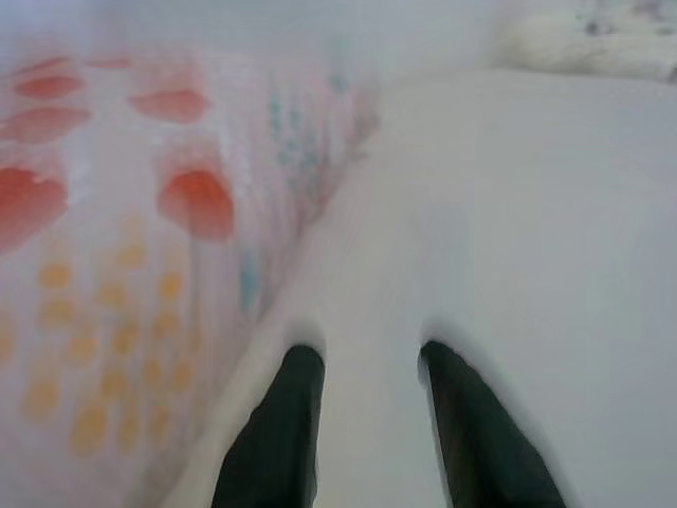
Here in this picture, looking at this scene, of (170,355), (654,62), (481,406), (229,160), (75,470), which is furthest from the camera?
(654,62)

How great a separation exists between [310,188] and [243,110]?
8.6 cm

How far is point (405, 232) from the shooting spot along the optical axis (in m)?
0.409

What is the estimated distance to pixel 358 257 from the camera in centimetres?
38.7

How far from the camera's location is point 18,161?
0.807 feet

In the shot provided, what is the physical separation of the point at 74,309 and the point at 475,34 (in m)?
0.961

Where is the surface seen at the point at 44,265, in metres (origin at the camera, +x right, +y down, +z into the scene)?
(-0.135, 0.006, 0.197)

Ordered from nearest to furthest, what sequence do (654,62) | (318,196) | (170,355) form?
(170,355), (318,196), (654,62)

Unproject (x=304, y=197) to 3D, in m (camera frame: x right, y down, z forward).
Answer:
(-0.031, -0.046, 0.367)

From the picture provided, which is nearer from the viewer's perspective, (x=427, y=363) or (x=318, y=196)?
(x=427, y=363)

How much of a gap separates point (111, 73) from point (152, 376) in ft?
0.892

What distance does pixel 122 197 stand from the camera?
23.6 cm

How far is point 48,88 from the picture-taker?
33.1 cm

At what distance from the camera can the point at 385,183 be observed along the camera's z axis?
1.587 ft

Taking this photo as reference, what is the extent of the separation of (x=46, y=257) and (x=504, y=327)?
0.279m

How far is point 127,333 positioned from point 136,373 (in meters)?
0.018

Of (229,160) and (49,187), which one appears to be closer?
(49,187)

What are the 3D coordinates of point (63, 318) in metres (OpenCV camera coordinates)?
(-0.119, 0.029, 0.186)

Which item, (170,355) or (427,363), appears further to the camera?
(170,355)

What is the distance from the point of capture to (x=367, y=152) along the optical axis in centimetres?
54.8

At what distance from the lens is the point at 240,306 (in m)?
0.268

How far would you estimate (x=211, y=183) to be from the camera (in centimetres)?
26.9

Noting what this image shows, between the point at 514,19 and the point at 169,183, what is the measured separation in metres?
0.937
